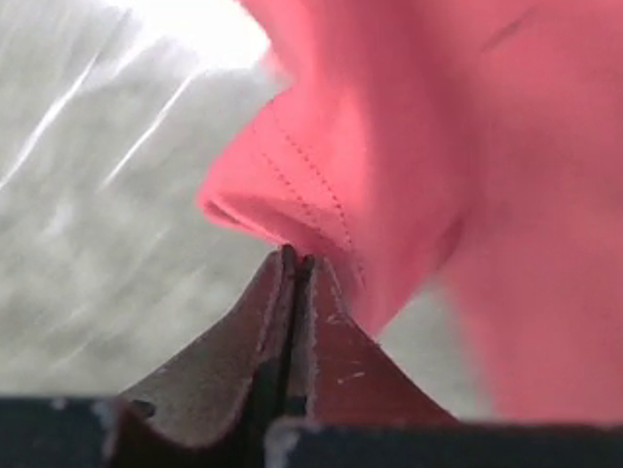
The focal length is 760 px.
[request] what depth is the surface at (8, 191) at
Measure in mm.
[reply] 290 millimeters
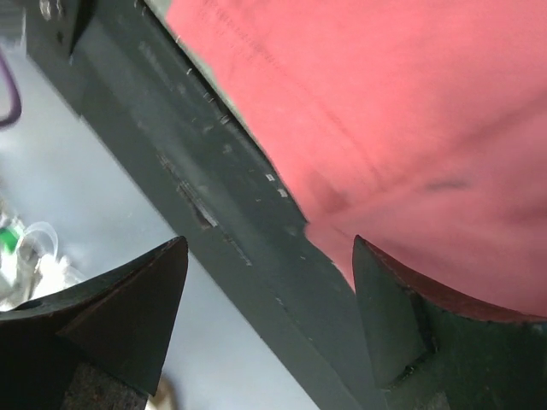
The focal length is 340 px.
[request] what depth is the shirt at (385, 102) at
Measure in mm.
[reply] 136 millimeters
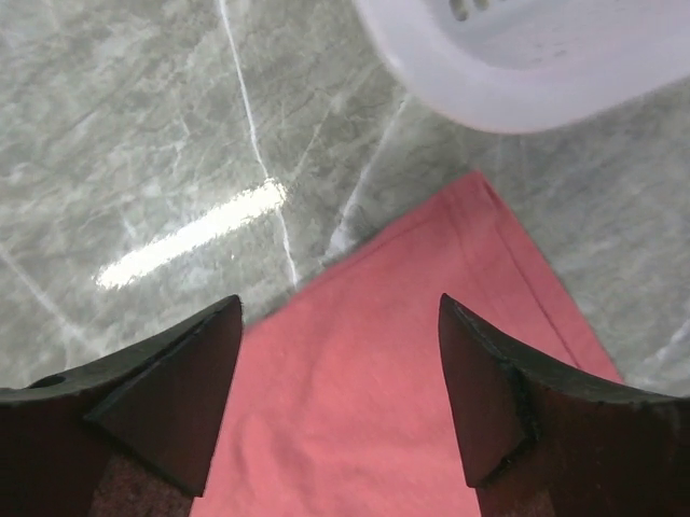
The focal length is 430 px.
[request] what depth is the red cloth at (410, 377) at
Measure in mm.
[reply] 226 millimeters
